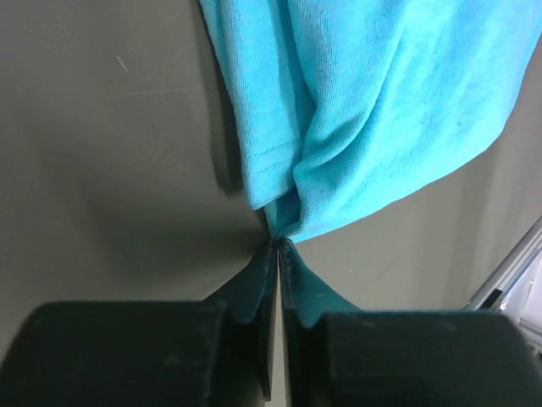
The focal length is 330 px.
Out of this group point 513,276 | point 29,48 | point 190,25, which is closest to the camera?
point 29,48

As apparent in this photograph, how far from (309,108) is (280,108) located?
0.043 feet

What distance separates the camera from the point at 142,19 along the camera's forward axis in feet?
0.293

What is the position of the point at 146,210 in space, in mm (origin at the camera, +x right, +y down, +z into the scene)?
(-42, 2, 108)

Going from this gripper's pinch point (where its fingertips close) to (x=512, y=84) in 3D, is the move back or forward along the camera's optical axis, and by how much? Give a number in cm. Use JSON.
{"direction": "forward", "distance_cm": 3.1}

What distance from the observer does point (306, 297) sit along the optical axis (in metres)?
0.083

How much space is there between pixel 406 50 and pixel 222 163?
0.285ft

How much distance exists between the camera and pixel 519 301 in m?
0.620

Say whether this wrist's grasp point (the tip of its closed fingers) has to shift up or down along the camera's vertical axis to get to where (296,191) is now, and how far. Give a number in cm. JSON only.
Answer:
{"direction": "up", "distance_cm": 2.4}

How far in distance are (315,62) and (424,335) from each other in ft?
0.313

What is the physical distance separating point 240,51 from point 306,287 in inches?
2.82

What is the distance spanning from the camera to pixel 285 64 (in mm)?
110

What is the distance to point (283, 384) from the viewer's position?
0.199 m

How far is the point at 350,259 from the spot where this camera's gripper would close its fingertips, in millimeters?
67

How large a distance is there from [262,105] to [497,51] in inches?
5.30

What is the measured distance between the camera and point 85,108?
0.288ft

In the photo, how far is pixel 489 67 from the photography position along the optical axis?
163mm

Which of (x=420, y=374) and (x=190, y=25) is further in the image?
(x=190, y=25)

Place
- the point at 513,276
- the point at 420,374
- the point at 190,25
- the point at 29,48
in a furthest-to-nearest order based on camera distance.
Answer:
the point at 513,276 > the point at 190,25 > the point at 29,48 > the point at 420,374

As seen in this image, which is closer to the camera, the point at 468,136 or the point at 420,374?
the point at 420,374

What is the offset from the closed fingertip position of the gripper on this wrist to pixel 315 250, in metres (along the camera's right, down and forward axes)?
(0.020, 0.005, 0.024)

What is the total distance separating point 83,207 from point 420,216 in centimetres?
21.6

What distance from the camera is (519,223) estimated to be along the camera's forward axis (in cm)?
44.5

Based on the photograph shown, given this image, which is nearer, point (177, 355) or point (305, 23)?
point (177, 355)

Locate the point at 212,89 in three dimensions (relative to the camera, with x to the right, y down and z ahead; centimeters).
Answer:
(-2.1, -3.8, 10.9)

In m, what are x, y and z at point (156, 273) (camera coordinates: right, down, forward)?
(-0.043, 0.025, 0.118)

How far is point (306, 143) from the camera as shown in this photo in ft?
0.411
